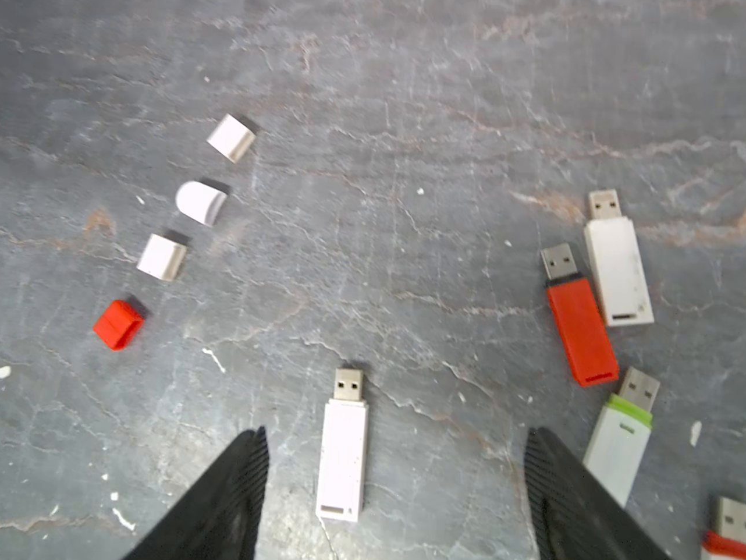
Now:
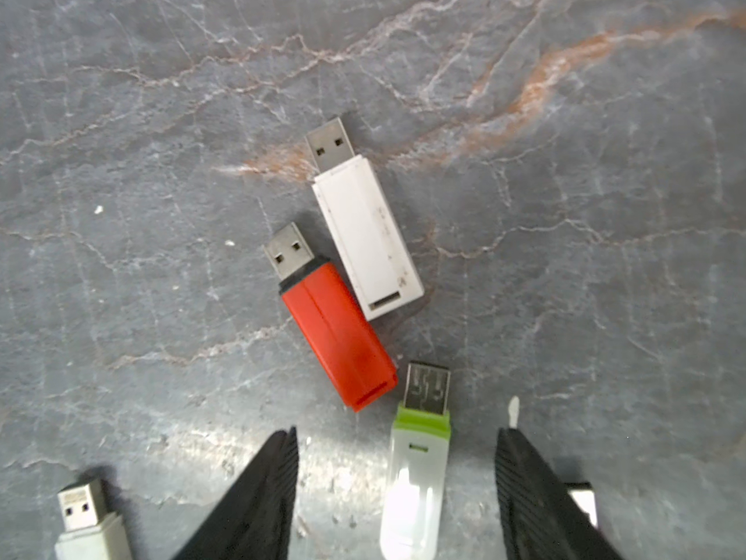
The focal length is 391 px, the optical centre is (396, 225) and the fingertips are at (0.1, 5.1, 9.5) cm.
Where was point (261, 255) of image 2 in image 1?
[531, 258]
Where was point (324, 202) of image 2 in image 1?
[595, 238]
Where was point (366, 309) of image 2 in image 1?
[608, 318]
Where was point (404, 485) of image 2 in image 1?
[610, 454]
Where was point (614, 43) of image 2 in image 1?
out of view
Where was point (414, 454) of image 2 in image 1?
[622, 433]
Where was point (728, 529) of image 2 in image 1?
out of view
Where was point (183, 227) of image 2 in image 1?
[477, 222]
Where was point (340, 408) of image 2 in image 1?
[562, 383]
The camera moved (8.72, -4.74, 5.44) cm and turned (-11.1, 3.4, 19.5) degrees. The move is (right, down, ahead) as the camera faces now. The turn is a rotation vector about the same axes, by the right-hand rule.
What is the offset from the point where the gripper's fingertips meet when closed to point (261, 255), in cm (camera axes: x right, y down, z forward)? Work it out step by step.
Match in image 1: (531, 258)
Lens distortion: small
Without the rotation = (531, 258) rotated by (11.1, -3.4, -19.5) degrees = (498, 141)
Parallax in x = 498 - 261 = 237 px
Pixels from centre = 498 - 396 = 102 px
Depth = (focal length * move right - pixels from centre * move ahead) / parallax = (391 * 8.72 - 102 * 5.44) / 237 = (3409.52 - 554.88) / 237 = 2854.64 / 237 = 12.0 cm
Right of the camera = (x - centre x) * depth / focal length = (261 - 396) * 12.0 / 391 = -4.1 cm
Down from the camera = (y - centre y) * depth / focal length = (255 - 225) * 12.0 / 391 = 0.9 cm
Offset = (right, down, depth) - fingertips = (-4.1, 0.9, 12.0) - (0.1, 5.1, 9.5) = (-4.2, -4.2, 2.5) cm
Between the fingers? no
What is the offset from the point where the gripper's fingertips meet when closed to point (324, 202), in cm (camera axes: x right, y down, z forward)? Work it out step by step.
Match in image 1: (595, 238)
Lens distortion: small
Without the rotation = (595, 238) rotated by (11.1, -3.4, -19.5) degrees = (552, 100)
Parallax in x = 552 - 324 = 228 px
Pixels from centre = 552 - 396 = 156 px
Depth = (focal length * move right - pixels from centre * move ahead) / parallax = (391 * 8.72 - 156 * 5.44) / 228 = (3409.52 - 848.64) / 228 = 2560.88 / 228 = 11.2 cm
Right of the camera = (x - centre x) * depth / focal length = (324 - 396) * 11.2 / 391 = -2.1 cm
Down from the camera = (y - centre y) * depth / focal length = (202 - 225) * 11.2 / 391 = -0.7 cm
Offset = (right, down, depth) - fingertips = (-2.1, -0.7, 11.2) - (0.1, 5.1, 9.5) = (-2.2, -5.8, 1.7) cm
Between the fingers? no
